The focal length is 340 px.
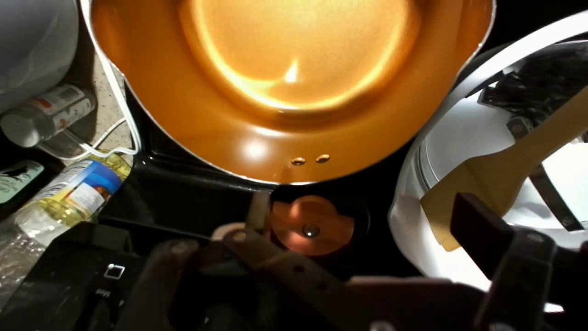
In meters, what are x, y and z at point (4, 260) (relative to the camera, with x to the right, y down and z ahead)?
(-0.338, 0.110, 0.391)

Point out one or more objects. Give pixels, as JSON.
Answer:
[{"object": "wooden spatula", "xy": [495, 174]}]

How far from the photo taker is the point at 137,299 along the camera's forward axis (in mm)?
86

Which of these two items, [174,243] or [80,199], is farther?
[80,199]

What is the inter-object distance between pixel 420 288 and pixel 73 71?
492mm

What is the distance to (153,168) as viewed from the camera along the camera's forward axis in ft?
1.41

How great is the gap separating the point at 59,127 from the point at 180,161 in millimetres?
140

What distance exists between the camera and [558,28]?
182 millimetres

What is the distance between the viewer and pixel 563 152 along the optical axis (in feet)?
1.19

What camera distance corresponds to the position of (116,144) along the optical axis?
19.14 inches

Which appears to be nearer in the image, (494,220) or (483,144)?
(494,220)

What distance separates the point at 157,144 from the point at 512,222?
438 millimetres

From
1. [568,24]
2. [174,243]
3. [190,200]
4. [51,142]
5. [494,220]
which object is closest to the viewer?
[174,243]

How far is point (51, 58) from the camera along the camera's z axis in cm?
36.7

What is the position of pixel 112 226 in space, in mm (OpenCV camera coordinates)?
(-206, 67, 377)

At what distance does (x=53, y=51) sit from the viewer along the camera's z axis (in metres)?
0.36

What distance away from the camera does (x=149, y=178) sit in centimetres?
42.6

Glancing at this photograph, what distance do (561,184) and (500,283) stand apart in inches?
14.46
